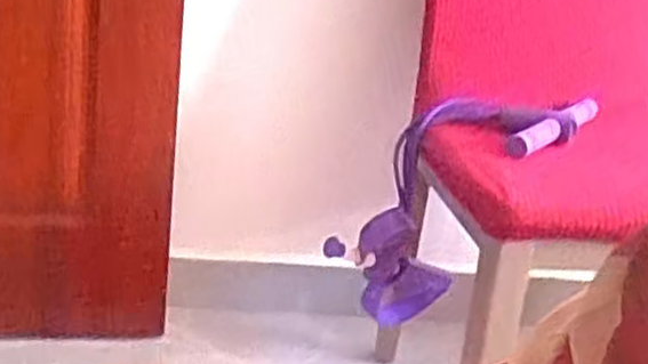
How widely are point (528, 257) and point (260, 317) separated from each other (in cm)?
61.7

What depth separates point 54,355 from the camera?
131.3cm

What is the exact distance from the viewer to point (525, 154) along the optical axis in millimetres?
1130

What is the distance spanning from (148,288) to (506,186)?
0.906 m

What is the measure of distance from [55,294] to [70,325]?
100 millimetres

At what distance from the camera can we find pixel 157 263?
178.7 cm

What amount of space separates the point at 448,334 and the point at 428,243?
15.2cm

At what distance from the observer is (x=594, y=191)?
1203 millimetres

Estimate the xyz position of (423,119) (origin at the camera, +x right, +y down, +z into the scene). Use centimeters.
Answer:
(13.8, -8.8, 128.0)

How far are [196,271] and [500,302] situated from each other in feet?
2.076

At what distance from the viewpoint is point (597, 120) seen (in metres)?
1.257

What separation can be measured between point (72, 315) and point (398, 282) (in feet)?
2.159

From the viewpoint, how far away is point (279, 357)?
1434mm

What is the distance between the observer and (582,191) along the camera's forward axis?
1189mm

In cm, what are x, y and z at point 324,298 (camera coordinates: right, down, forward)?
(-0.1, 20.3, 156.6)

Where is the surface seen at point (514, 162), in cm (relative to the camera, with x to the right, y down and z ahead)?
(23.1, -2.3, 111.9)

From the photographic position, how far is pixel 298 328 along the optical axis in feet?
4.981

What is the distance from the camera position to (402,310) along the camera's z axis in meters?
1.383
